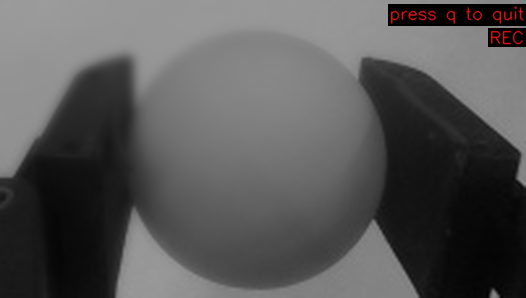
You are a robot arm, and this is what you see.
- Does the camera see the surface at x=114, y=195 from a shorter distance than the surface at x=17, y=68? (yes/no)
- Yes
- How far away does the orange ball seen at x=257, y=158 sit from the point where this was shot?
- 8.4 cm
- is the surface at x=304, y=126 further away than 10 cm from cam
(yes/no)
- No
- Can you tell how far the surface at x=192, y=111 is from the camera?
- 8.7 cm
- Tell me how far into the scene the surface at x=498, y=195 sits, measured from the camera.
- 8.1 cm
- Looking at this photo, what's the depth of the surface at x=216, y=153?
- 8.4 cm
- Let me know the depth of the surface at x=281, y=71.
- 9.0 cm
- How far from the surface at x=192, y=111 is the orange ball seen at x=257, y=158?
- 1.3 cm
